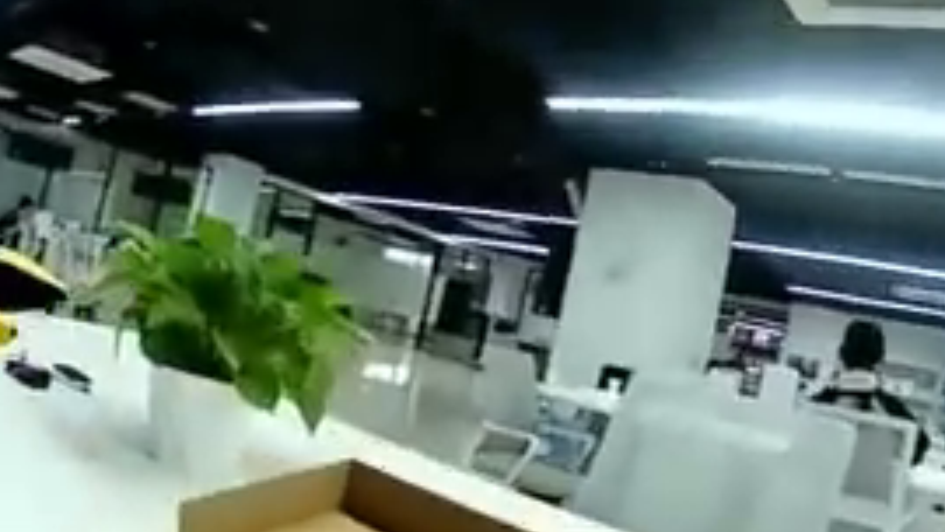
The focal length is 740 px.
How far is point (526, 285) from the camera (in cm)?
494.5
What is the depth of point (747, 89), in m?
3.500
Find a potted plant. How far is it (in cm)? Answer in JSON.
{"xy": [236, 323], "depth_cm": 87.7}
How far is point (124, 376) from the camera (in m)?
1.352
